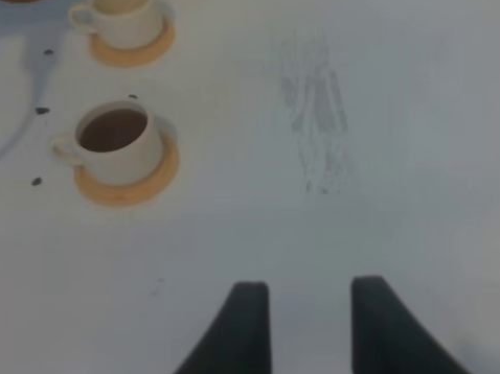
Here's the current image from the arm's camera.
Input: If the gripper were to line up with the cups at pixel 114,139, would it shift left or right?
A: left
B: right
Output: A
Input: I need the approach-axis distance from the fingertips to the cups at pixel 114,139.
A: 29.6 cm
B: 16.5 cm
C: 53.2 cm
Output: A
